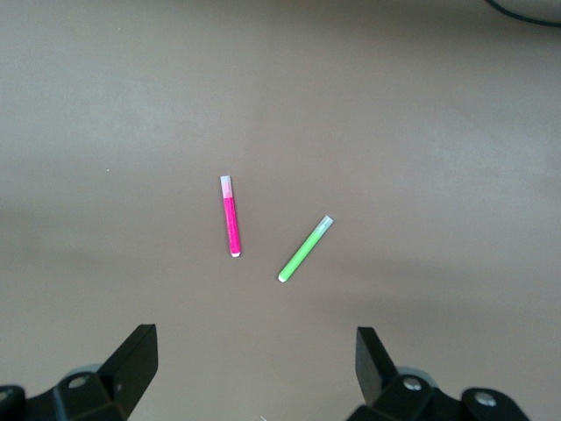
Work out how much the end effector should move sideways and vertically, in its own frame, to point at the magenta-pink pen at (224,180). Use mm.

79 mm left, 66 mm up

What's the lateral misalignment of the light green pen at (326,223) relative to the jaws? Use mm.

86 mm right

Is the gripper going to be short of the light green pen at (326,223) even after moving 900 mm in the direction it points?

Nope

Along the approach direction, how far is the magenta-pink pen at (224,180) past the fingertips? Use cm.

~39.5 cm

